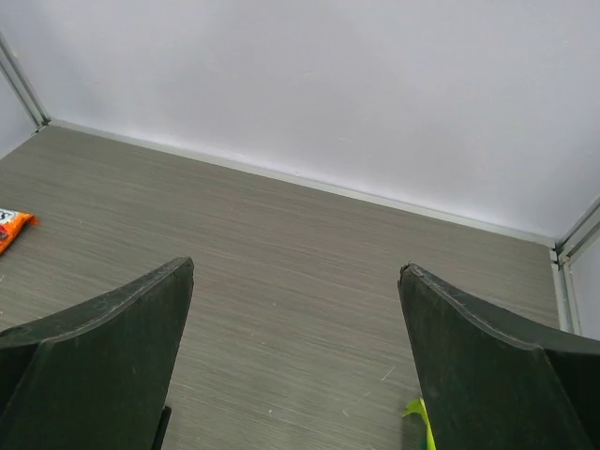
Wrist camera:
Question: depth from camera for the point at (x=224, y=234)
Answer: 65.4 cm

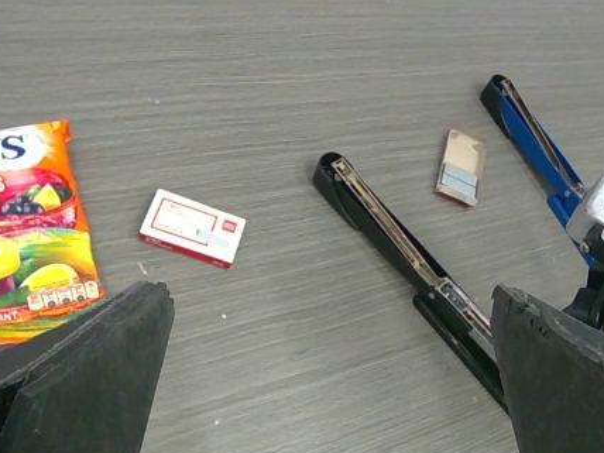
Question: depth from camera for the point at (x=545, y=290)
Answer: 50.0 cm

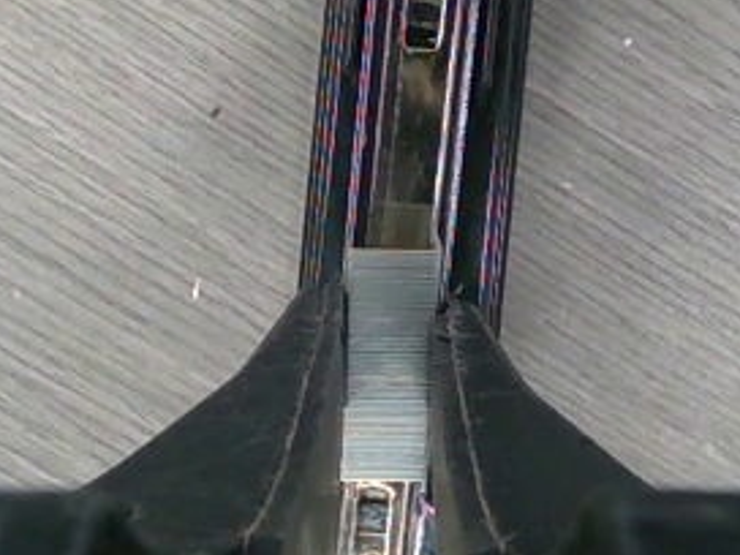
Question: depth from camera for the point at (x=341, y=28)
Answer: 15.6 cm

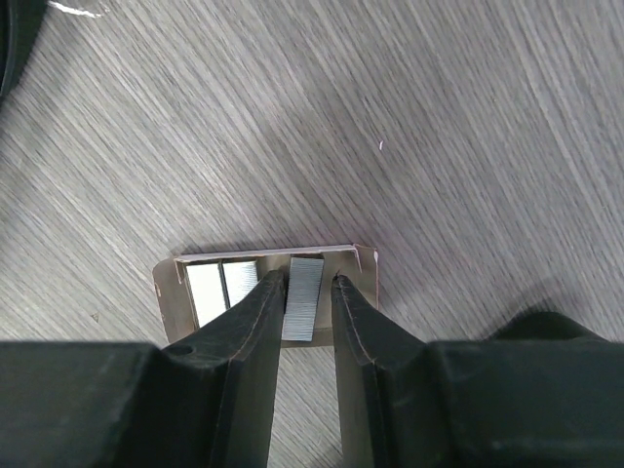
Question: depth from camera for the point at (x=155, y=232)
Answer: 14.4 cm

